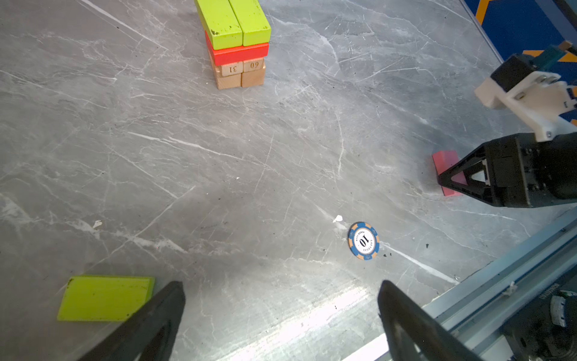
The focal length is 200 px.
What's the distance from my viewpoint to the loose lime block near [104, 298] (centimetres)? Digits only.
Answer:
16.7
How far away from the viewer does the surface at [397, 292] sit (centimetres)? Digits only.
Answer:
8.3
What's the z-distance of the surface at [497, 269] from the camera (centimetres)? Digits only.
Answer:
27.3
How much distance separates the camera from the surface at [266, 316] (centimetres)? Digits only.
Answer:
20.0
